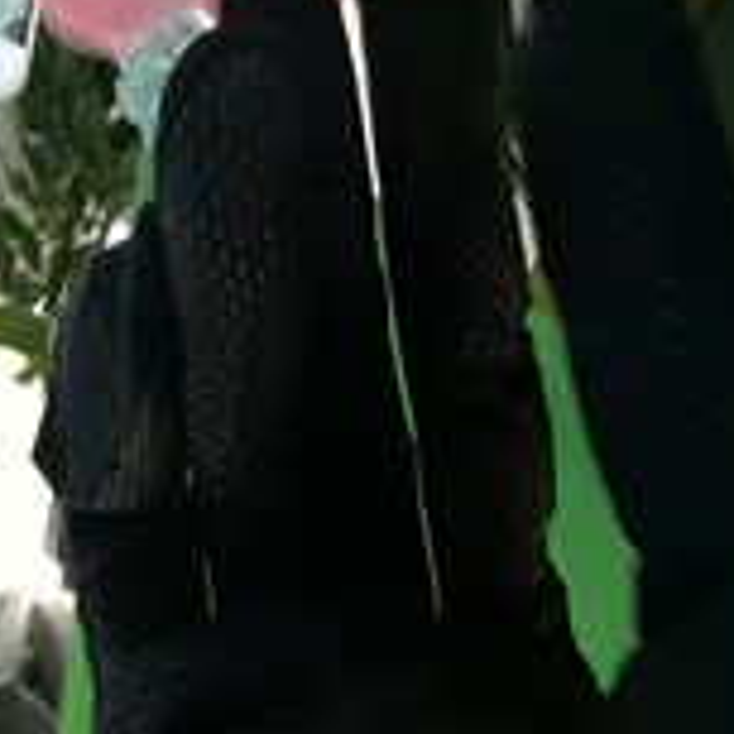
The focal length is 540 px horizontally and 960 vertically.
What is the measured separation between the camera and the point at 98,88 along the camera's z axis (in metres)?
2.549

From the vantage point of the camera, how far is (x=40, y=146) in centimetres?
243.8

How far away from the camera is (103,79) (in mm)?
2559

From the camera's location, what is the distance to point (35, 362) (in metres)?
2.601

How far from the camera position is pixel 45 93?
2430mm

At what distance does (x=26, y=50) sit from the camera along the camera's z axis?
2252 millimetres

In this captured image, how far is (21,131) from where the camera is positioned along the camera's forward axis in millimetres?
2467

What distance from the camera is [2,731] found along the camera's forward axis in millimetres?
2865

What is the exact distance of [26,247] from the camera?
249.2 cm
